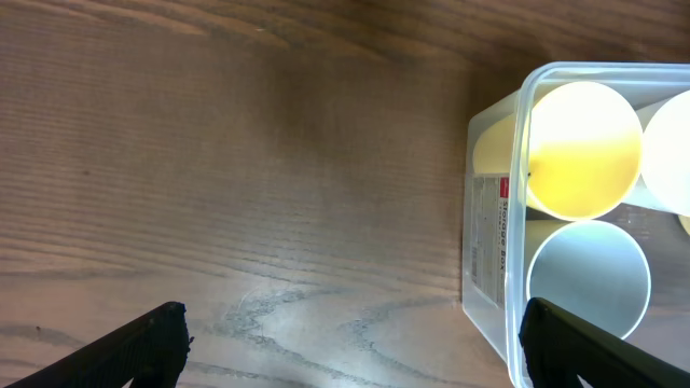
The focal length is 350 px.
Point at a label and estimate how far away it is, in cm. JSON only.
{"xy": [490, 184], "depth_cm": 22.8}
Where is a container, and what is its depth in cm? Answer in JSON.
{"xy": [648, 82], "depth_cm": 19.7}
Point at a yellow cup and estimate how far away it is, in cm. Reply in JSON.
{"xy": [585, 128], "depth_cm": 22.0}
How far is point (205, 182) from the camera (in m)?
0.264
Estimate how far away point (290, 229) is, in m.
0.272
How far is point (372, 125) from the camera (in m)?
0.273
